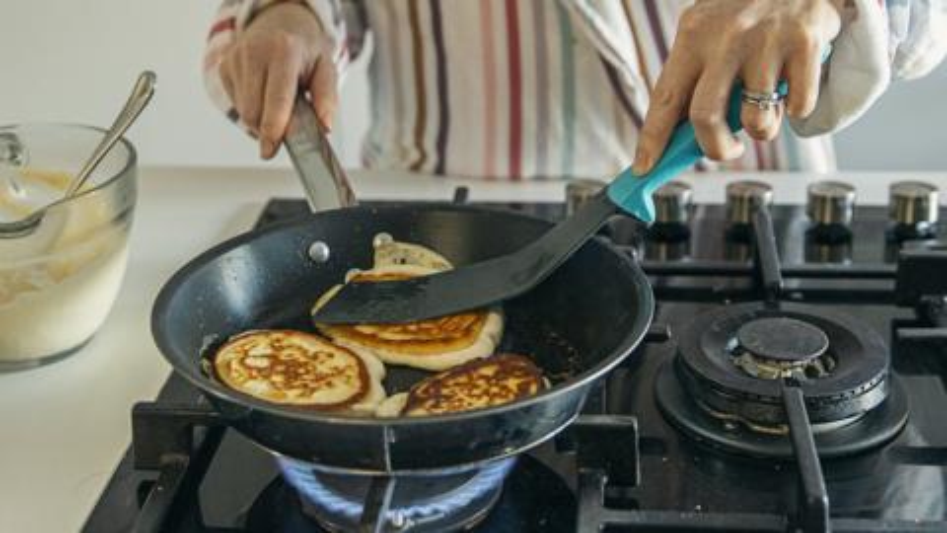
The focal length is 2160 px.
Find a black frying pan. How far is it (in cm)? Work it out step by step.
Location: (464, 235)
Opposite edges: (152, 326), (642, 334)
Size in the image = sqrt((642 - 152)**2 + (334 - 326)**2) = 490 px
Physical size ~ 27.4 cm
Distance from the camera = focal length * physical size / size in the image = 2160 * 27.4 / 490 = 120.8 cm
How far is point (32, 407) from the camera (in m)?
1.256
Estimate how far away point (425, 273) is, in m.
1.259
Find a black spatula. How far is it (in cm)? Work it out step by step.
Location: (523, 261)
Opposite edges: (318, 320), (784, 91)
Size in the image = sqrt((784 - 318)**2 + (320 - 91)**2) = 519 px
Physical size ~ 29.5 cm
Distance from the camera = focal length * physical size / size in the image = 2160 * 29.5 / 519 = 122.8 cm
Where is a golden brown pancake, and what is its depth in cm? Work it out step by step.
Location: (417, 334)
Opposite edges: (316, 306), (498, 342)
Size in the image = sqrt((498 - 316)**2 + (342 - 306)**2) = 186 px
Physical size ~ 10.4 cm
Distance from the camera = focal length * physical size / size in the image = 2160 * 10.4 / 186 = 120.8 cm
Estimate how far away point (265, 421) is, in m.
1.039
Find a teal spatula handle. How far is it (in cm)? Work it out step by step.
Location: (669, 164)
Opposite edges: (618, 206), (784, 81)
Size in the image = sqrt((784 - 618)**2 + (206 - 81)**2) = 208 px
Physical size ~ 11.3 cm
Distance from the camera = focal length * physical size / size in the image = 2160 * 11.3 / 208 = 117.3 cm
